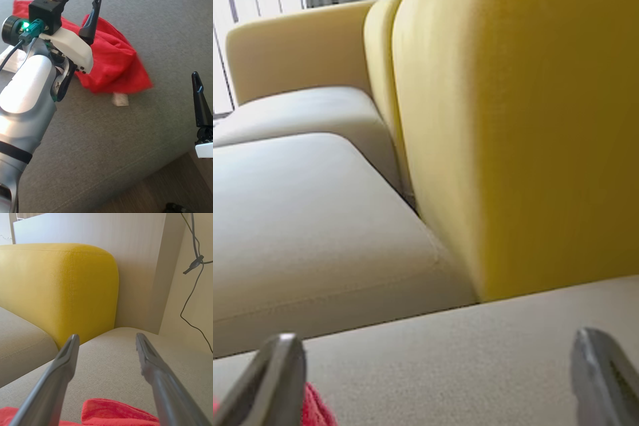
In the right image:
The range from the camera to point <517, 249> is 0.693 meters.
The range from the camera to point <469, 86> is 0.683 meters.
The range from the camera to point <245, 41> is 2.634 meters.
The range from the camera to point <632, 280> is 0.576 meters.
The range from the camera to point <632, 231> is 0.668 meters.
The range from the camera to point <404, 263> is 0.771 meters.
